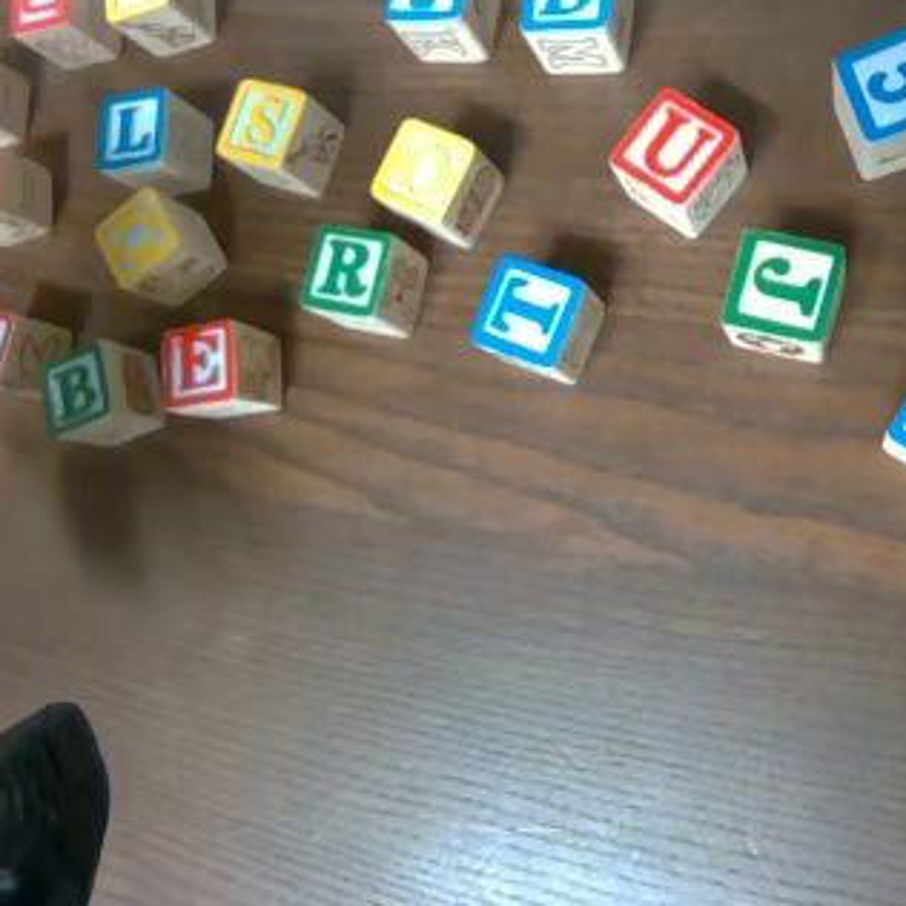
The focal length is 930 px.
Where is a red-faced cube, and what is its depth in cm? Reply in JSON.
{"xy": [680, 170], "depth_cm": 28.5}
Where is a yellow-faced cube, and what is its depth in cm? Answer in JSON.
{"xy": [440, 184], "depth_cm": 30.9}
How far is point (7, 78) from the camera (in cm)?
40.2
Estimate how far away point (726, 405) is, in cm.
30.1
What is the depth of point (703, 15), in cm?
32.2
